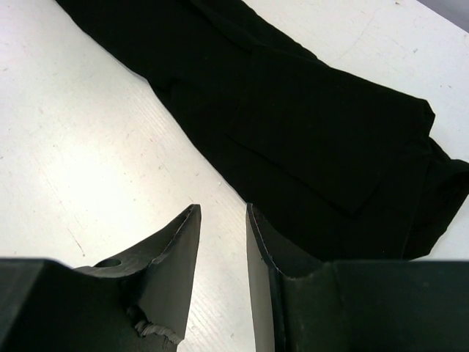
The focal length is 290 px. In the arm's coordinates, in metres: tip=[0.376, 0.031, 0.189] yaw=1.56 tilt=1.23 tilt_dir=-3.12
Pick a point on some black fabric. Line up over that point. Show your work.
Black fabric: at (330, 149)
Where the gripper would land: (240, 249)
Gap right in the image ≈ 0.097 m
Gap up in the image ≈ 0.098 m
Image right, in the arm's axes = (cos(yaw), sin(yaw)) = (cos(1.56), sin(1.56)) = (0.011, 1.000)
Image up, in the arm's axes = (-sin(yaw), cos(yaw)) = (-1.000, 0.011)
Move = gap right · image right + gap up · image up = 0.097 · (0.011, 1.000) + 0.098 · (-1.000, 0.011) = (-0.097, 0.098) m
Target = tip + move = (0.376, 0.031) + (-0.097, 0.098) = (0.279, 0.129) m
Length of the move = √((-0.097)² + 0.098²) = 0.138 m
Lined up before moving (within 0.02 m)? 0.138 ≥ 0.02, so no
